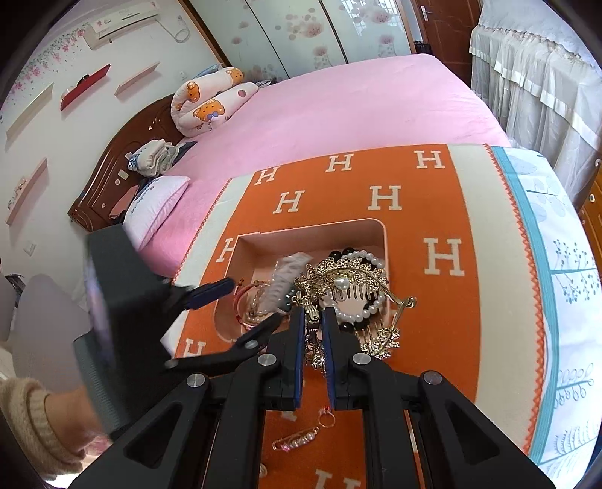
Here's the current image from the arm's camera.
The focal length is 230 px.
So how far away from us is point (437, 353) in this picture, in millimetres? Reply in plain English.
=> Measured from the camera, point (437, 353) is 193 mm away.
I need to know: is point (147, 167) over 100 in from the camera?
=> No.
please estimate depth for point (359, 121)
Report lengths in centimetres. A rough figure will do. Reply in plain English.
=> Point (359, 121) lies at roughly 74 cm from the camera.
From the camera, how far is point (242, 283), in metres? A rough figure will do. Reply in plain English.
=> The z-distance from the camera to point (242, 283) is 0.31 m.
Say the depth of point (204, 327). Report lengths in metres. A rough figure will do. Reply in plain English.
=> The estimated depth of point (204, 327) from the camera is 0.28 m.
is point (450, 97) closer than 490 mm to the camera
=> No.
